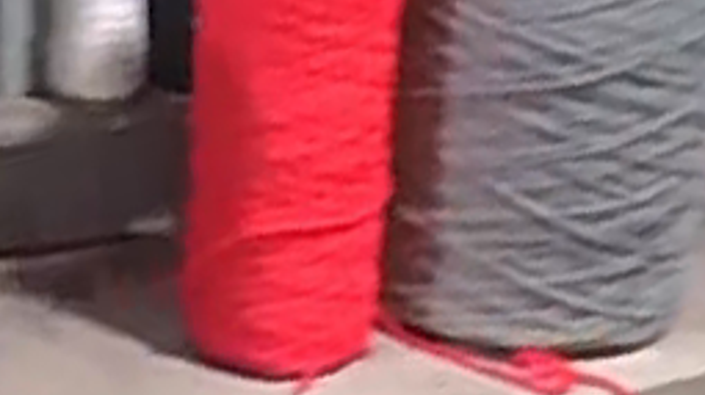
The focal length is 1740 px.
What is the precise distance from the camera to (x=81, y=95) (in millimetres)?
989

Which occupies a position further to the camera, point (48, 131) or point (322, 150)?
point (48, 131)

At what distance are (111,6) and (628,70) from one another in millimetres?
293

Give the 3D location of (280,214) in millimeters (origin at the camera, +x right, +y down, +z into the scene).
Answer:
(-37, 8, 887)

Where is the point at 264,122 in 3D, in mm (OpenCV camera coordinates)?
(-44, -37, 859)

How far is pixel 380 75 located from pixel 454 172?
83 millimetres

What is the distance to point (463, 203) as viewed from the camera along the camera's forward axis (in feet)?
3.093

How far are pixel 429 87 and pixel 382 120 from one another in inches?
1.33

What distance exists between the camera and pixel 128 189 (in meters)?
1.038

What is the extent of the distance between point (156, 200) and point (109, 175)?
0.040 m

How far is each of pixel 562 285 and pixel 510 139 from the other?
0.305 feet

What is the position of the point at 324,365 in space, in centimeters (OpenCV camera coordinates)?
(-1.5, 9.0, 93.3)

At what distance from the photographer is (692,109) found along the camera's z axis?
36.81 inches

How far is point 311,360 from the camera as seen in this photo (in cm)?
92.7

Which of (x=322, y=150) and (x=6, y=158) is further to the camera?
(x=6, y=158)

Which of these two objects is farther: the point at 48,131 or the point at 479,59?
the point at 48,131

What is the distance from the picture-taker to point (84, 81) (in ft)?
3.260

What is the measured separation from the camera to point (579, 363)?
3.164ft

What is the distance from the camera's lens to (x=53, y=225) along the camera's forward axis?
1.032 metres

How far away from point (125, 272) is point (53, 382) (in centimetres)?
15.3

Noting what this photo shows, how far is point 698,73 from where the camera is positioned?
929 millimetres
